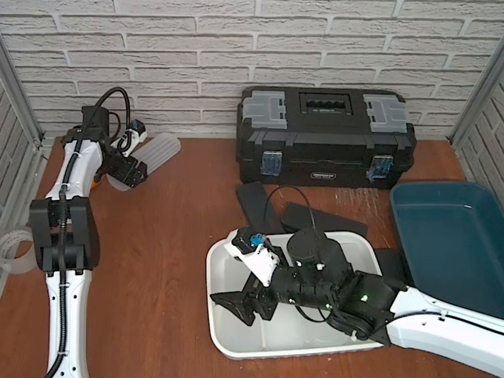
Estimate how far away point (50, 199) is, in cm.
72.5
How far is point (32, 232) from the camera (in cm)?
71.4
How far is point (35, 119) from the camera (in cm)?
121.4
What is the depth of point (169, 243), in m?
1.020
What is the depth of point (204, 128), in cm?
125.1
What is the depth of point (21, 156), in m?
1.214
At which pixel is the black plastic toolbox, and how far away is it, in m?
(287, 135), 0.998 m
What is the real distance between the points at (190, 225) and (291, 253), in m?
0.481
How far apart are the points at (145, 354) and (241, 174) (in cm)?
47.8
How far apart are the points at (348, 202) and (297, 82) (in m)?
0.335
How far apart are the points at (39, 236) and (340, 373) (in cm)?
60.4
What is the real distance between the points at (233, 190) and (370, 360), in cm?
49.1
